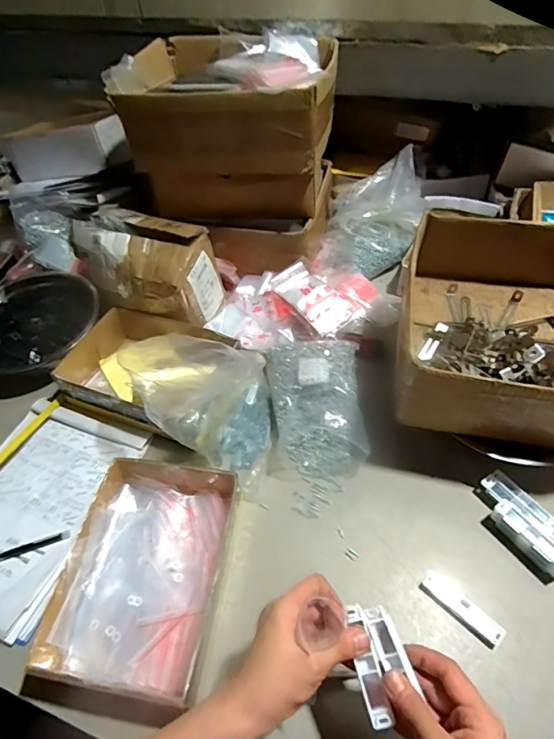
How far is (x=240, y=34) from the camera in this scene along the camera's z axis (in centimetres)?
78.6

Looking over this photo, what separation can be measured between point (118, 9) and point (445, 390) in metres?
0.927

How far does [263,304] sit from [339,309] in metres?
0.138

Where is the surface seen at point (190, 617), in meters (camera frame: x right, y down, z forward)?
(-0.098, 0.281, 0.491)

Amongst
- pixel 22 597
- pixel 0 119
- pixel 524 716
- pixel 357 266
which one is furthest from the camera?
pixel 0 119

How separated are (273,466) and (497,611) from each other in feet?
1.051

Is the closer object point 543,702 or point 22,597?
point 543,702

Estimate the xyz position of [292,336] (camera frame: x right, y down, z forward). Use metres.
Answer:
(0.027, -0.058, 0.787)

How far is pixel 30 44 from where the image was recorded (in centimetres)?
95.7

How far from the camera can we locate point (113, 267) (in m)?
0.716

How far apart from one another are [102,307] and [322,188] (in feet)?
1.615

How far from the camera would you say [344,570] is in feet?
1.777

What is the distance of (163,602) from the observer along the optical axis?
504mm

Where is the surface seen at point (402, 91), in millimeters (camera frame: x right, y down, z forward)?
(217, -479, 791)

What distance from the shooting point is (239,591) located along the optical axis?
544 mm

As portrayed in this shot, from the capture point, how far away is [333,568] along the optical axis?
0.545m

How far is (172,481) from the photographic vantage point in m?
0.593

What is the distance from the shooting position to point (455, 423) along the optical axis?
0.554 metres

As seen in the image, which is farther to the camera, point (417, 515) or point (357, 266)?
point (357, 266)

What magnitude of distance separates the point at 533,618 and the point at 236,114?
0.752 metres

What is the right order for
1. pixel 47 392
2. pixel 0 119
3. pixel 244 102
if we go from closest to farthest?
pixel 244 102 < pixel 47 392 < pixel 0 119

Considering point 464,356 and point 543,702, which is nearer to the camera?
point 543,702

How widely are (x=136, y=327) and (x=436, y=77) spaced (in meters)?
0.654
